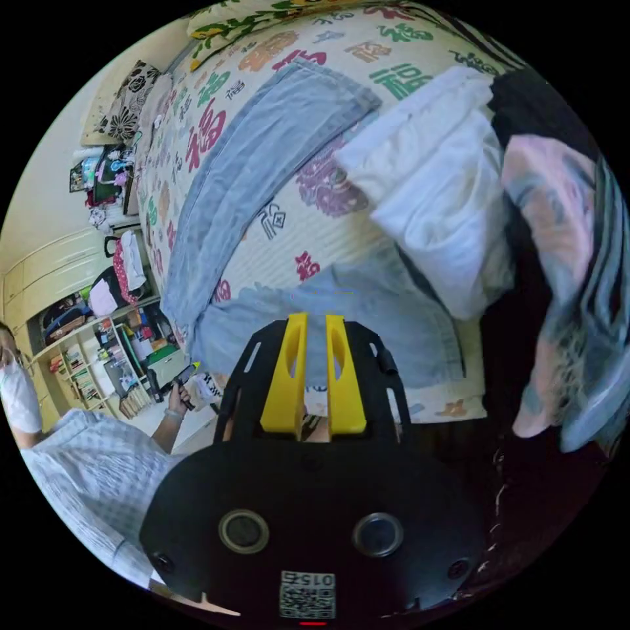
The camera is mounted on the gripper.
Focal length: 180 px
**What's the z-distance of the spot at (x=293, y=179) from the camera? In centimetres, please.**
The depth is 24.8 centimetres.

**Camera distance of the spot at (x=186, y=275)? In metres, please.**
I'd estimate 0.560 metres.

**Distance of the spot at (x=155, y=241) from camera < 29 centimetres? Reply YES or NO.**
NO

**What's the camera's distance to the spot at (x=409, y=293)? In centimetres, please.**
It's about 23.0 centimetres away.

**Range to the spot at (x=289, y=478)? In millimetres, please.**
It's roughly 40 millimetres from the lens.

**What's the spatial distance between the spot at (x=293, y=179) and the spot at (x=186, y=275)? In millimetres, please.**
approx 530 millimetres

